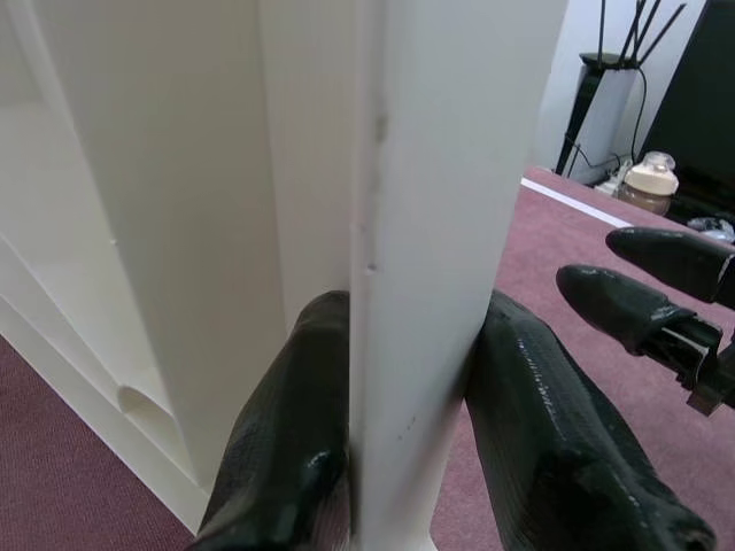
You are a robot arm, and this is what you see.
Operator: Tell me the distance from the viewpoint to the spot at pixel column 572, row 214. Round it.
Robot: About 61 cm from the camera.
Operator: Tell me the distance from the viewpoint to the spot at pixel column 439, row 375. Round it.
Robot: About 7 cm from the camera.
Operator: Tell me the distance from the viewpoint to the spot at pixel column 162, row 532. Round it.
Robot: About 19 cm from the camera.
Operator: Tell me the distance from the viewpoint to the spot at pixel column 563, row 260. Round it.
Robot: About 49 cm from the camera.
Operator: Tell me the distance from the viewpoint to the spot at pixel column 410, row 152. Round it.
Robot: About 6 cm from the camera.
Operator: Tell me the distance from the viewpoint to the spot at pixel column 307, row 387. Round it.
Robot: About 6 cm from the camera.
